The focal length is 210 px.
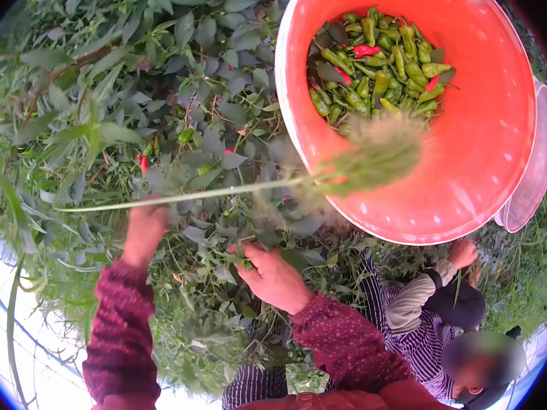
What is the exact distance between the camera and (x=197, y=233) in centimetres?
35.6

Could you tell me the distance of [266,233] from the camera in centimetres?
28.2

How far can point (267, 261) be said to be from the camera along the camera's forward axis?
0.893 feet

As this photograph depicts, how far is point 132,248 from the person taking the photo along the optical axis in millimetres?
244

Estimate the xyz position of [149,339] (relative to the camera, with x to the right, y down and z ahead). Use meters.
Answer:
(-0.190, 0.210, 0.235)

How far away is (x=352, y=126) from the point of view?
0.339m

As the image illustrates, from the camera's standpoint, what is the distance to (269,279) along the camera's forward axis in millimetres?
266

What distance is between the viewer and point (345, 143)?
13.42 inches

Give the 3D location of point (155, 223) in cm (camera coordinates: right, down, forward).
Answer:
(-17.1, 2.6, 27.2)

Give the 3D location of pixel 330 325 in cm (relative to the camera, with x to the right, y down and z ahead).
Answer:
(7.5, 15.4, 23.1)

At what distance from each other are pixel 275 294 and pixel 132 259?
0.205 m

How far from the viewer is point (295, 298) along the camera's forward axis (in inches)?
10.19

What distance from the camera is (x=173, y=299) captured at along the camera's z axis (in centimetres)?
56.2
